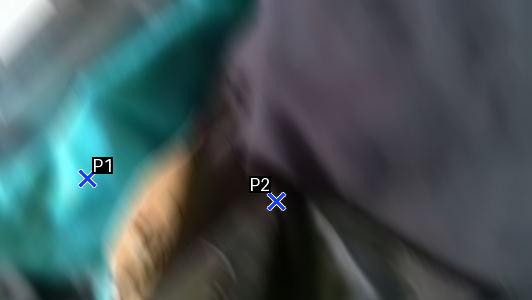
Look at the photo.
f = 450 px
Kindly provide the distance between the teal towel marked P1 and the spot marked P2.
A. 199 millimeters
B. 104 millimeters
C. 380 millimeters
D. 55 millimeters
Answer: D. 55 millimeters
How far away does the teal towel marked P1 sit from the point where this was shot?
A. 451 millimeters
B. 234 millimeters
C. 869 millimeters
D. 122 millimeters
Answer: D. 122 millimeters
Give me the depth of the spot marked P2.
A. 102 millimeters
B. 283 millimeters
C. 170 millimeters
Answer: A. 102 millimeters
